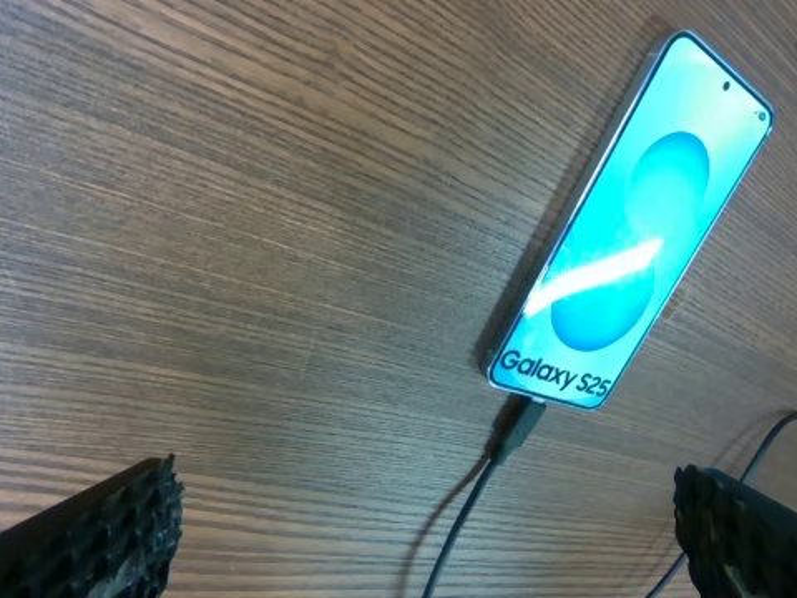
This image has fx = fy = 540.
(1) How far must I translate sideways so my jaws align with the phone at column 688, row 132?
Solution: 9.4 cm to the right
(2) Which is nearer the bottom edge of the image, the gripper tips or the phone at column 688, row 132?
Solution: the gripper tips
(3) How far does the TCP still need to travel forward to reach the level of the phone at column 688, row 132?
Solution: 13.8 cm
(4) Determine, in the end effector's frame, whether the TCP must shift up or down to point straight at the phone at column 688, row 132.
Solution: up
